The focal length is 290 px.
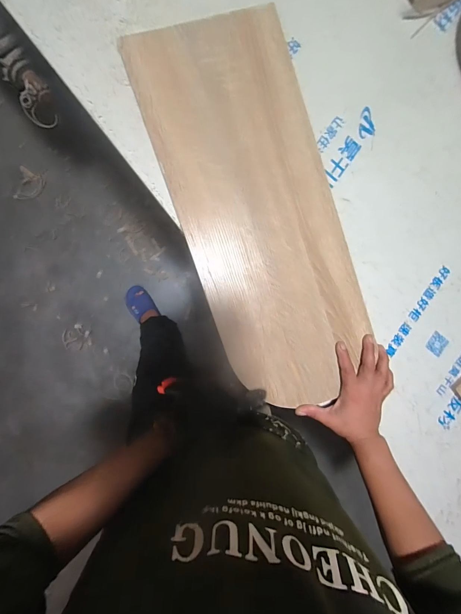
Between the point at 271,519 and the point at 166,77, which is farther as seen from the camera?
the point at 166,77

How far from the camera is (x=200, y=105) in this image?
0.406 m

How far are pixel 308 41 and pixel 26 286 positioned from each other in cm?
121.3

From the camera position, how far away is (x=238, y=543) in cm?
20.1

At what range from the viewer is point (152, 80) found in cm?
39.5

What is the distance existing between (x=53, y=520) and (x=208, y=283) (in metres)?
0.316

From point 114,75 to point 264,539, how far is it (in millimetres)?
565

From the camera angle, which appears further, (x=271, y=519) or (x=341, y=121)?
(x=341, y=121)

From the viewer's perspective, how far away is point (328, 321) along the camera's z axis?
447mm

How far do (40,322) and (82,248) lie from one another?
339 millimetres

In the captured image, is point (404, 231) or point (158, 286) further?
point (158, 286)

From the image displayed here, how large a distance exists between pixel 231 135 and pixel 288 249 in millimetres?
187

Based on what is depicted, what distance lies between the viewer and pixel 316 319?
0.445 metres

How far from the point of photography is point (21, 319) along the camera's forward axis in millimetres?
1134

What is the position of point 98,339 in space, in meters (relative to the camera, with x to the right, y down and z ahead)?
(-0.547, 0.131, 1.189)

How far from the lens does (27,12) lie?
1.257ft

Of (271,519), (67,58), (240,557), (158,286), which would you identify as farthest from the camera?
(158,286)

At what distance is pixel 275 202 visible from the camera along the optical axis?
1.400ft

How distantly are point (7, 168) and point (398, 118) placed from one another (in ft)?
4.328

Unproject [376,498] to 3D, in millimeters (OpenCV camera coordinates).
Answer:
(198, 260, 390)

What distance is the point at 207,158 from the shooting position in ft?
1.353

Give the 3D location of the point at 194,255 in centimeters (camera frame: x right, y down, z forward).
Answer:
(-5.2, -7.6, 41.7)

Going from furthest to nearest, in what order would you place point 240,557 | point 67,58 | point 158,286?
point 158,286 > point 67,58 > point 240,557
